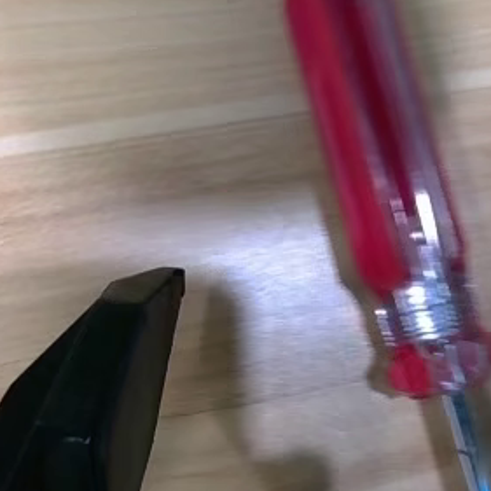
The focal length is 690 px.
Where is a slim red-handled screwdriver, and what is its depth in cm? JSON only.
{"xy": [345, 27], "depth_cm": 12.1}
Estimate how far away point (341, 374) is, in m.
0.137
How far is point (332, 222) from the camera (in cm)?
14.0
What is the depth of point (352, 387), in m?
0.137
